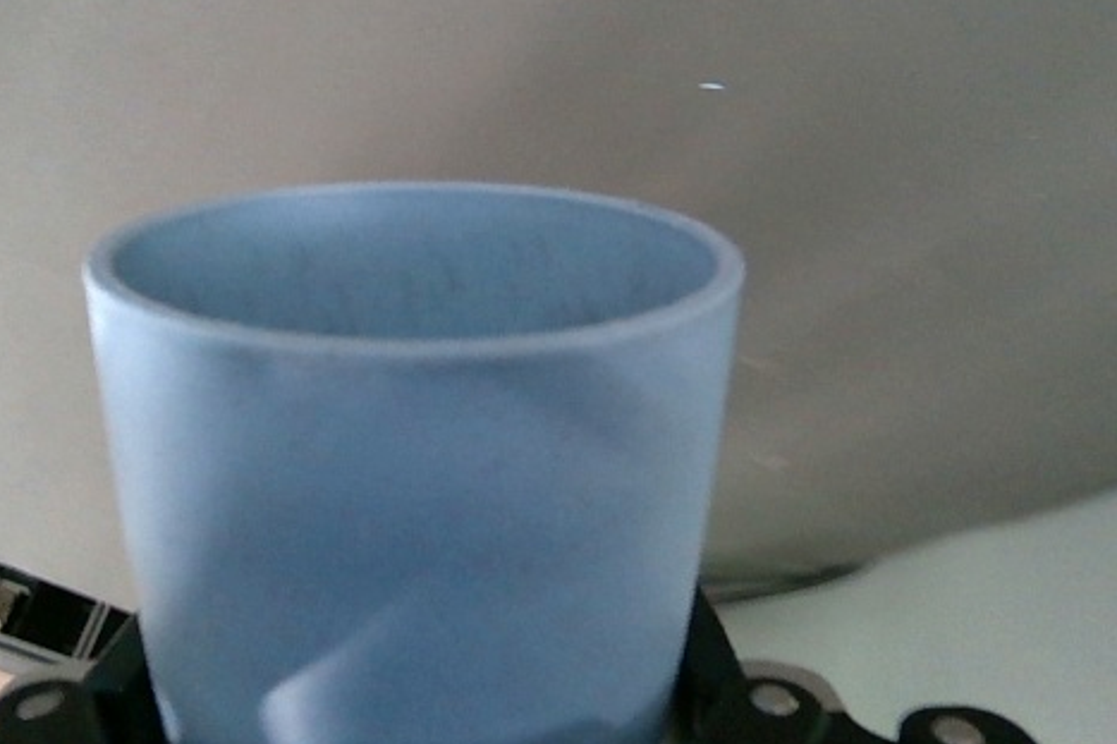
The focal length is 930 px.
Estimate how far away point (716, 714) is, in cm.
10.9
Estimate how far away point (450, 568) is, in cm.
9.2
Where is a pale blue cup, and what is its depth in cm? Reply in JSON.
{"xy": [412, 412], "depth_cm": 8.5}
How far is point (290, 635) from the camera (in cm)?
9.7
